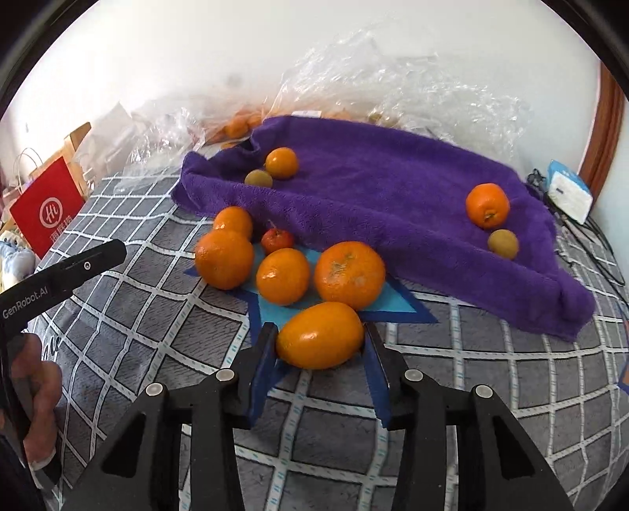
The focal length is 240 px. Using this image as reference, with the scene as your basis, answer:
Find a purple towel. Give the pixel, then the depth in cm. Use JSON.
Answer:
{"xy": [377, 185], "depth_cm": 22.6}

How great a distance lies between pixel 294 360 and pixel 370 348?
0.034 m

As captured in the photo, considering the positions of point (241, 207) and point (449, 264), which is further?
point (241, 207)

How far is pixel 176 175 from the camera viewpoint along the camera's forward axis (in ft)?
0.847

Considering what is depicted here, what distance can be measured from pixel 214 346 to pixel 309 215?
102 millimetres

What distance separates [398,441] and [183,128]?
0.439m

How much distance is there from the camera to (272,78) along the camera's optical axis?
0.358 meters

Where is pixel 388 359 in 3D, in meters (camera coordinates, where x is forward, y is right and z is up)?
(0.084, 0.026, -0.035)

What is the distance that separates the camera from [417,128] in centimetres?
27.7

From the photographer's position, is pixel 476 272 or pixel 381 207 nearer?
pixel 476 272

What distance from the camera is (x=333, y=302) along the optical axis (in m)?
0.114

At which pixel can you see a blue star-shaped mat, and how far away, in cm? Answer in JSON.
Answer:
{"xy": [392, 300], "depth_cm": 14.7}

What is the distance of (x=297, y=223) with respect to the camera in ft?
0.537

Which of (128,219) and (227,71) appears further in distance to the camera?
(227,71)

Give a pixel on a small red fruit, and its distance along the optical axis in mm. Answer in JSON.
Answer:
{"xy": [277, 239], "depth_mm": 158}

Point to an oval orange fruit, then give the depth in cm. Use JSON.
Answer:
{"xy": [319, 335], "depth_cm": 9.9}

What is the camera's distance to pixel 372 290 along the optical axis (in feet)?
0.417

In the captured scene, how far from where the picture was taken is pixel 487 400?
0.056m

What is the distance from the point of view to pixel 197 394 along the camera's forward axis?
0.206ft

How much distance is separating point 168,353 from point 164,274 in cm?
7.1

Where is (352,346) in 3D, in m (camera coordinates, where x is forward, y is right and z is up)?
(0.103, 0.015, -0.035)
